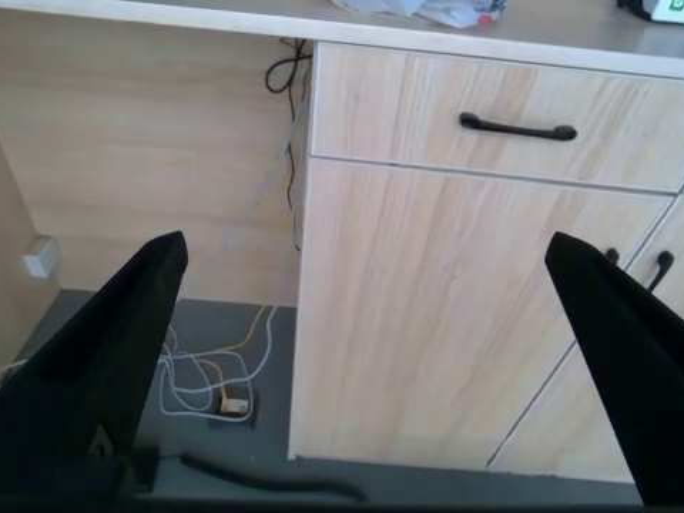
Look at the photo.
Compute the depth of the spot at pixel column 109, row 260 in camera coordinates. About 1260 mm
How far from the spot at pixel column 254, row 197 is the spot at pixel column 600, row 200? About 761 mm
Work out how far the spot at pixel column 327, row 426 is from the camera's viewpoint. About 937 mm
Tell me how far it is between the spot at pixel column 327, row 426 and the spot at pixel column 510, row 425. About 364 mm
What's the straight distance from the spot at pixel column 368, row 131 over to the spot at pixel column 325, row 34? About 111 mm
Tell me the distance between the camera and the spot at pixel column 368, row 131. About 519 mm
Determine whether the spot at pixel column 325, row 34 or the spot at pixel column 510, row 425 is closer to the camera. The spot at pixel column 325, row 34
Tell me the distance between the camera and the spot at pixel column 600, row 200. About 569 mm
